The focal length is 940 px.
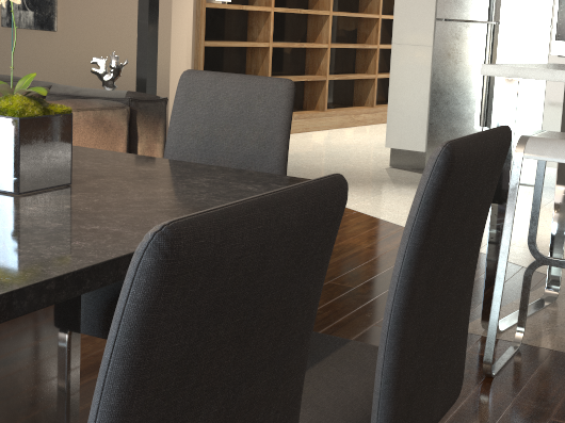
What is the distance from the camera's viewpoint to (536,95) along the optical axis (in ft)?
21.7

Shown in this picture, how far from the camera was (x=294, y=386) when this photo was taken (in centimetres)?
111

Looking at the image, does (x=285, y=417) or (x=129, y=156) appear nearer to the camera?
(x=285, y=417)

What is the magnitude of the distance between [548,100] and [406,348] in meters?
5.48

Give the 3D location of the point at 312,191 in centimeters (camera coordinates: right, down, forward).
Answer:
(3, -2, 98)

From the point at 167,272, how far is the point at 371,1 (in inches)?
371

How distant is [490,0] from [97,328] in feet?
17.1

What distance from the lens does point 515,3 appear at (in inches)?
259

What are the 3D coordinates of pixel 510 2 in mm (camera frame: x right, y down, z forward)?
(1640, -1504, 6587)

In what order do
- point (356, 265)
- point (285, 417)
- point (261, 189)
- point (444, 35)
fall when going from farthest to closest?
1. point (444, 35)
2. point (356, 265)
3. point (261, 189)
4. point (285, 417)

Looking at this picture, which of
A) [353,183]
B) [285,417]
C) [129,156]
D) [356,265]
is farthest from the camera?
[353,183]

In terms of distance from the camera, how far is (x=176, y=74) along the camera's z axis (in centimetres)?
764

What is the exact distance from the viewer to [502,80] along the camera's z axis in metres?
3.30

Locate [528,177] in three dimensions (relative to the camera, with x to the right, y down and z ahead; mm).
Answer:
(1799, -248, 6748)

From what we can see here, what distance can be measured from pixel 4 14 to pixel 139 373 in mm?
8527

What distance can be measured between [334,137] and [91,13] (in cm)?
246

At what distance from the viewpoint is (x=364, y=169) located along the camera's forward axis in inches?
278

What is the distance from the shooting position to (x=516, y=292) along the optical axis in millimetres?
4039

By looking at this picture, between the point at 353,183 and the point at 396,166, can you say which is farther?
the point at 396,166

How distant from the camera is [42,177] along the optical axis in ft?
6.24

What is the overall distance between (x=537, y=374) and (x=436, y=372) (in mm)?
1633

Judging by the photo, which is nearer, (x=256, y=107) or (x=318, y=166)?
(x=256, y=107)

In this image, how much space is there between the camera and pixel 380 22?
9.86 metres
